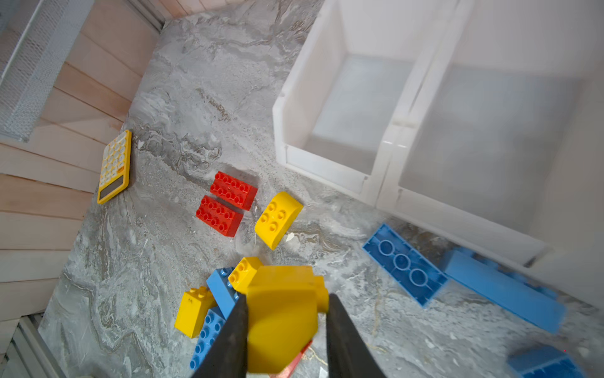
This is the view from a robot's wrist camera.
Does a tool sliding straight from the blue brick at (410, 268) to the yellow brick at (240, 278) move toward the image's right edge?
=> no
Tapping the yellow brick at (240, 278) on its right side as the camera sees it: will that move the yellow brick at (240, 278) away from the blue brick at (410, 268)?
=> yes
